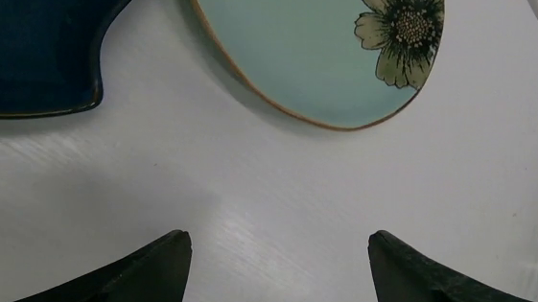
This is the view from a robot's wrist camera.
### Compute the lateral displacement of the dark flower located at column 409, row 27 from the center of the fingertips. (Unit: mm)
right: 90 mm

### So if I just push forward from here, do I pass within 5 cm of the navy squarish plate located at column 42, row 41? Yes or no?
no

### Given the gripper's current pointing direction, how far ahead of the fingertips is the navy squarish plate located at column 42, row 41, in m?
0.059 m

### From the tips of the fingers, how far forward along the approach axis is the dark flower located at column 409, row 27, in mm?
186 mm

